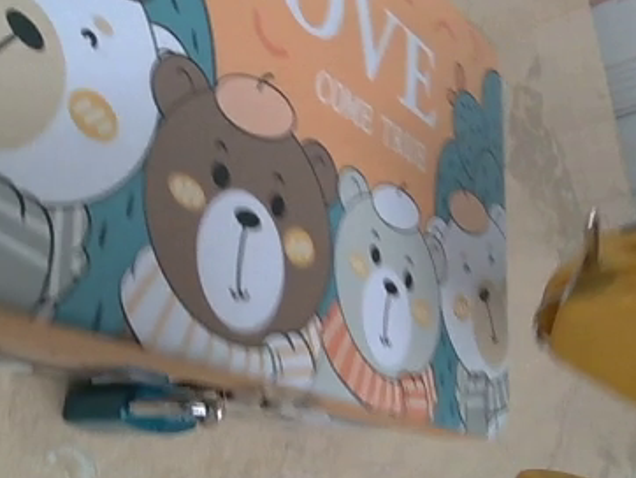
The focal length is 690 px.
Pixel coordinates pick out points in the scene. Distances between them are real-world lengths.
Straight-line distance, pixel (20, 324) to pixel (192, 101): 5.3cm.
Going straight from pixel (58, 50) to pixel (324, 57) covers 7.1cm.
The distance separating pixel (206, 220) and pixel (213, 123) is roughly 1.9cm.
